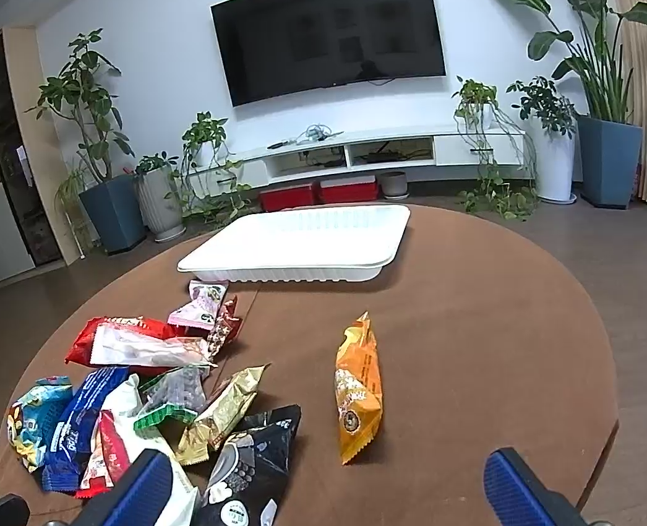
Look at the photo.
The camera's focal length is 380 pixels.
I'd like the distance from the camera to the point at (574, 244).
1.59 m

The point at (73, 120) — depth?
2.35 m

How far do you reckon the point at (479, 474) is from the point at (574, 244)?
1.83 m

